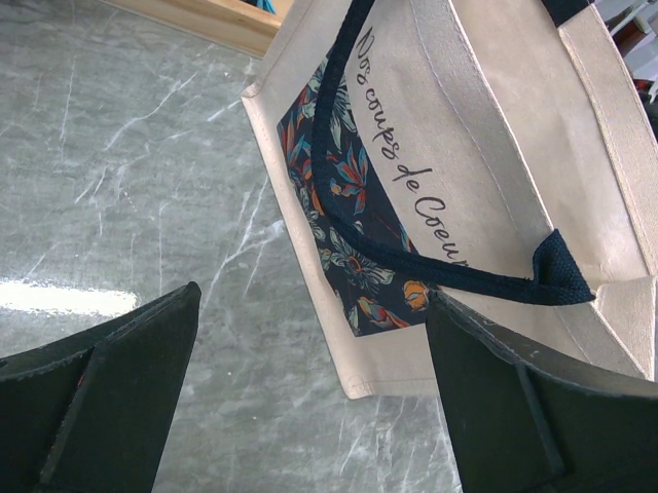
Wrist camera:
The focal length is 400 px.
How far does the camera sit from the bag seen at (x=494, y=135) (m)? 0.191 m
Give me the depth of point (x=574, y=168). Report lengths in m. 0.320 m
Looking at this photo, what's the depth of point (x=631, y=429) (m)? 0.050 m
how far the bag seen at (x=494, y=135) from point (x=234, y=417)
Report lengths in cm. 29.5 cm
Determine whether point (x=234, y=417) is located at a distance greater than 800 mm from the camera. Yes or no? no
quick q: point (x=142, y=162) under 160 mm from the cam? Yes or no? no
